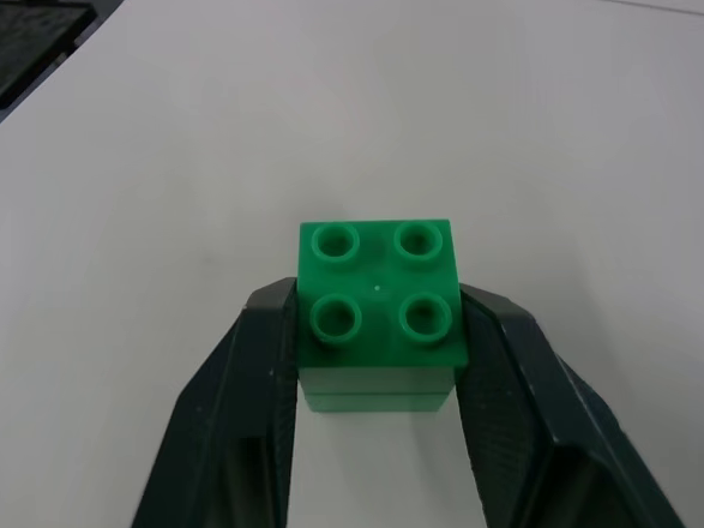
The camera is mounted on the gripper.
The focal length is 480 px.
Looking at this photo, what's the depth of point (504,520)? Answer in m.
0.070 meters
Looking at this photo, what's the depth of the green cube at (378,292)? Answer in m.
0.091 meters
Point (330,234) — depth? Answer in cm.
9.7 centimeters
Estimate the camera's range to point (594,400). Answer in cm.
6.4 centimeters
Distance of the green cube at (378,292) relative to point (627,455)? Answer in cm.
4.7 centimeters
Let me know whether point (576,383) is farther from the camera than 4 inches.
no
